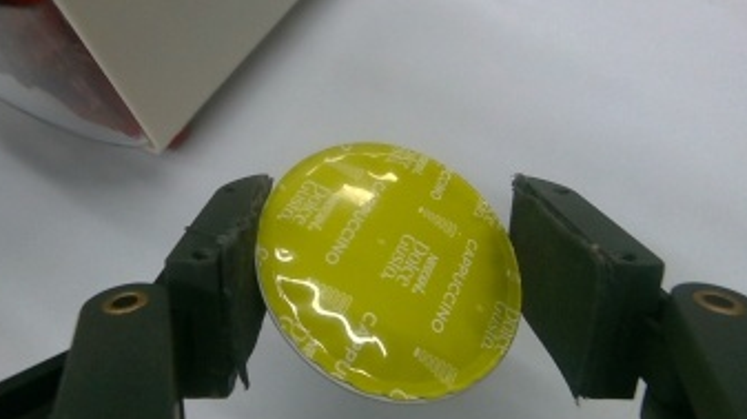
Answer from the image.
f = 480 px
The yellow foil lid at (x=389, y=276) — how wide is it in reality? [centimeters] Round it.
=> 5
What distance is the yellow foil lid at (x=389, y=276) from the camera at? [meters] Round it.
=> 0.09
